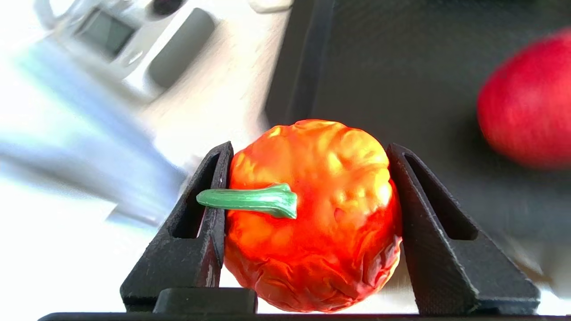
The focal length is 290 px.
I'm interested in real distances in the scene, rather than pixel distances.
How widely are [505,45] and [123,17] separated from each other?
15.93 inches

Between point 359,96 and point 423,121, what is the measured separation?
0.201ft

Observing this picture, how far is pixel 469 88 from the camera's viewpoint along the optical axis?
26.2cm

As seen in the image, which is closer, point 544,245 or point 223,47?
point 544,245

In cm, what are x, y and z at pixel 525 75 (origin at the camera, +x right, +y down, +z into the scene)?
(15.0, -5.2, 18.4)

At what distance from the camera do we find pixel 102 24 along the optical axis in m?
0.351

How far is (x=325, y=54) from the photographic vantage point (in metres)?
0.308

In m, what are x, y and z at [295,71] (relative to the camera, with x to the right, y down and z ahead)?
(0.008, -0.082, 0.276)

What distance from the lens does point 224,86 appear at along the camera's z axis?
0.333 metres

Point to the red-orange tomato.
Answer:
(321, 223)

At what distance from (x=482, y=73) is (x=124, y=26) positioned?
38.1 centimetres

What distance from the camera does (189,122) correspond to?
32.3 centimetres

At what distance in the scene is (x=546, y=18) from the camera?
10.69 inches

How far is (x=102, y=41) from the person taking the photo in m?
0.343

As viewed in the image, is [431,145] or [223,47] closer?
[431,145]

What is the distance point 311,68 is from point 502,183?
19.2 centimetres

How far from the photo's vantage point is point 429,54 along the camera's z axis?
28.2 cm
